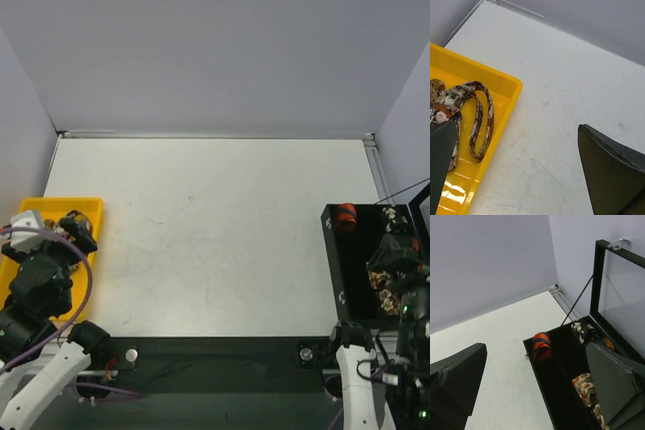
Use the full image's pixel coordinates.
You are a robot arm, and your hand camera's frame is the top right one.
Does the spot at (520,34) lie farther from the camera than the spot at (582,191)? Answer in JSON.
Answer:
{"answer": true}
So how far away from us is the spot at (437,178) in this picture? Use centimeters. Answer in JSON.
Answer:
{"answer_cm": 12}
The spot at (437,178) is how far from the spot at (642,119)? Use centimeters. Answer in JSON.
Answer:
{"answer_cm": 58}
What's the z-distance of the spot at (547,160) from the camera? Use centimeters. Answer in JSON.
Answer:
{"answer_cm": 47}
Please compute the straight-line distance between the spot at (520,34) and the spot at (557,135). Use centimeters. Answer in JSON.
Answer:
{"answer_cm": 32}
If I'm looking through this camera, how far away is the spot at (642,119)? Use centimeters. Answer in JSON.
Answer:
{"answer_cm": 60}
What's the length of the vector from the spot at (582,191) to the spot at (547,160)? Use centimeters. Answer in JSON.
Answer:
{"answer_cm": 9}
